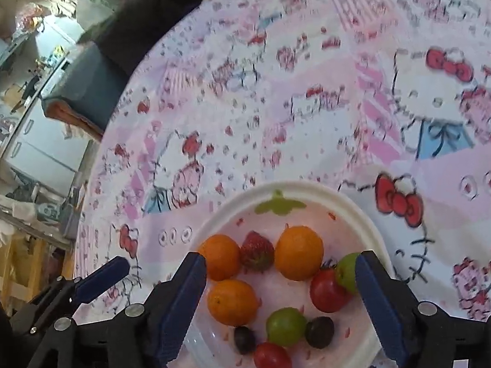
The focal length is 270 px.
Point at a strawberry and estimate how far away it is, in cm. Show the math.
Pixel: (256, 250)
Edges: (249, 268), (266, 238)
Size in pixels = √((266 - 249)² + (268 - 238)²) = 34 px
True size ≈ 3.1 cm
Depth = focal length · true size / size in pixels = 270 · 3.1 / 34 = 24.6 cm
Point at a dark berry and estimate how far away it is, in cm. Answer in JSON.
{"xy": [319, 329], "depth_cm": 18.1}
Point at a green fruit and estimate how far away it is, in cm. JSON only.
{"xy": [285, 323], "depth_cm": 18.7}
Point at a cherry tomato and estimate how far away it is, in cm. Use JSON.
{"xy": [273, 361], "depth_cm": 17.7}
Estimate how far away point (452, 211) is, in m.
0.167
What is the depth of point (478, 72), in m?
0.191
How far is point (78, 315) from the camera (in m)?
0.311
